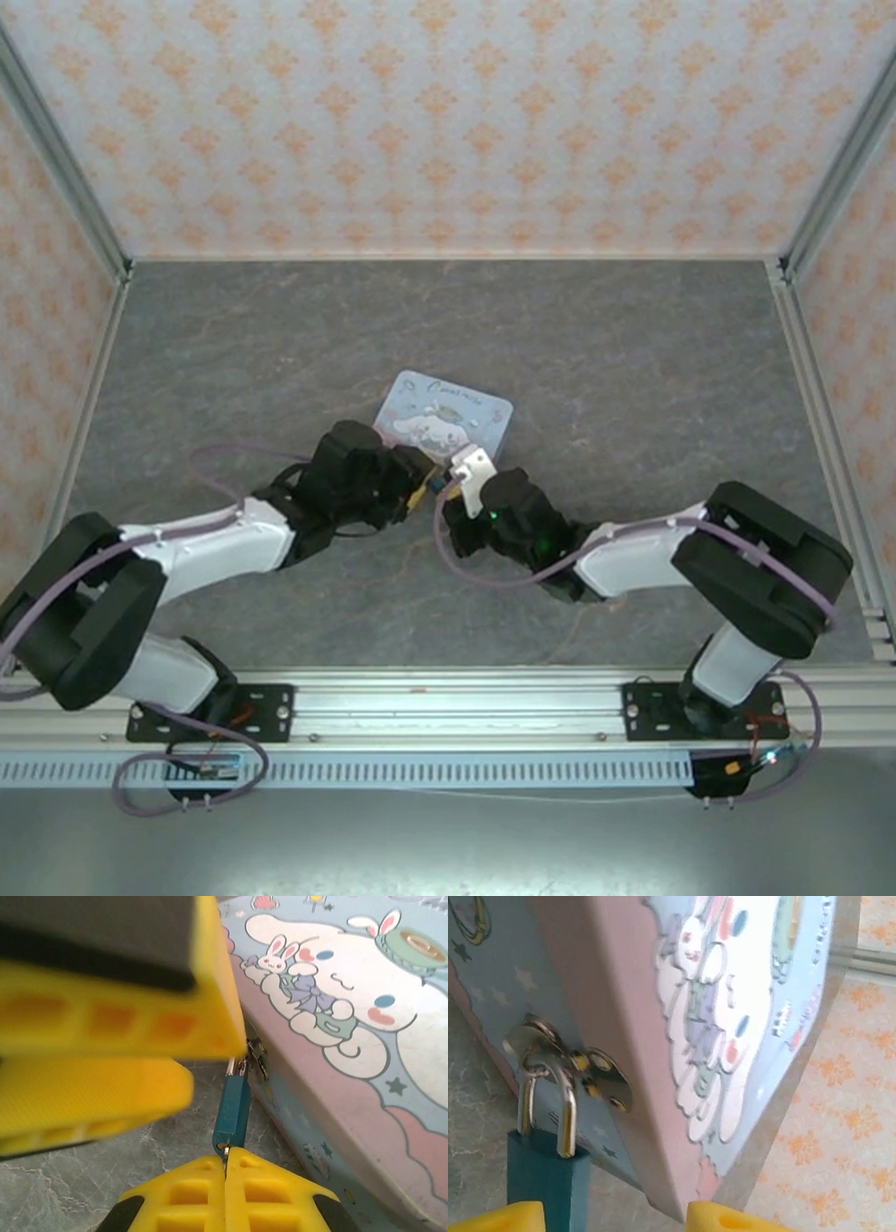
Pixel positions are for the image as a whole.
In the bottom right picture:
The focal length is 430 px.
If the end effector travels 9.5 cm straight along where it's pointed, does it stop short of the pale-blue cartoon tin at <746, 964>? no
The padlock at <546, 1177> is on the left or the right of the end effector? left
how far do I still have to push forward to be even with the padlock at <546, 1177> 1.4 cm
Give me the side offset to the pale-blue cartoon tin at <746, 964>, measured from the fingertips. right 3.5 cm
